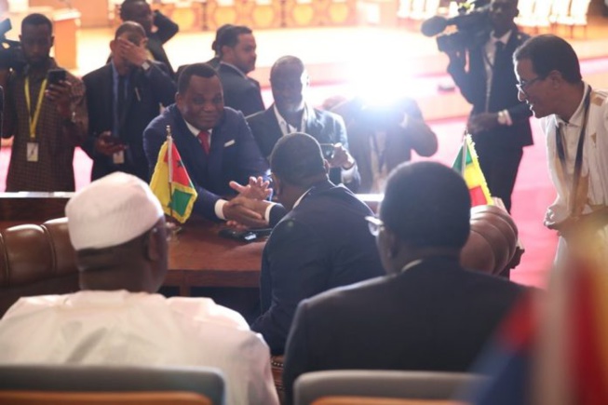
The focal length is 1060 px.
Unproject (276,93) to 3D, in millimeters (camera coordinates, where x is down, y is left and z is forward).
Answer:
(-529, 136, 5133)

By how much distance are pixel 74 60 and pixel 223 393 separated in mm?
11121

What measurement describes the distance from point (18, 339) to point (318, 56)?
38.1ft

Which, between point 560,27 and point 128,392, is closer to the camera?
point 128,392

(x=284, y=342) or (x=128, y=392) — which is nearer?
(x=128, y=392)

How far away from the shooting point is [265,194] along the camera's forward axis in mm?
4129

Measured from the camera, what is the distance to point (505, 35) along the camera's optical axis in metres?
6.11

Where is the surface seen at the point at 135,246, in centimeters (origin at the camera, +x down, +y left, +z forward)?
(10, 37, 231)

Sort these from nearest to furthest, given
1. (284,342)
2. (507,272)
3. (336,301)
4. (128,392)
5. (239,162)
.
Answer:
1. (128,392)
2. (336,301)
3. (284,342)
4. (507,272)
5. (239,162)

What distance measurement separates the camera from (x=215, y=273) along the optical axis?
370 centimetres

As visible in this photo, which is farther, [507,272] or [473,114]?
[473,114]

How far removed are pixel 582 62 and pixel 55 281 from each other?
11.8 m

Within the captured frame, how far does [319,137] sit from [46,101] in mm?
1562

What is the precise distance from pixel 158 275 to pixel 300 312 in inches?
17.0

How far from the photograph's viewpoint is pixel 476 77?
6.23 m

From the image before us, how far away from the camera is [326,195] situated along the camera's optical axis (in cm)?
332

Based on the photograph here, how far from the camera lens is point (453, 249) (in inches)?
82.2

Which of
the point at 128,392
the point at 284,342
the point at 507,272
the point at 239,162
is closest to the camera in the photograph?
the point at 128,392

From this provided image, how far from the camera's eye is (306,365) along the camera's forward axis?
212 centimetres

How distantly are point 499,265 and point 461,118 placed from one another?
8708 millimetres

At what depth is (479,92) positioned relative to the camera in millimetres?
6223

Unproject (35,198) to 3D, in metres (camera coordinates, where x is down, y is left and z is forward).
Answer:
(-0.02, 1.12, 4.42)

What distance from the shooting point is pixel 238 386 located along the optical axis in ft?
7.55
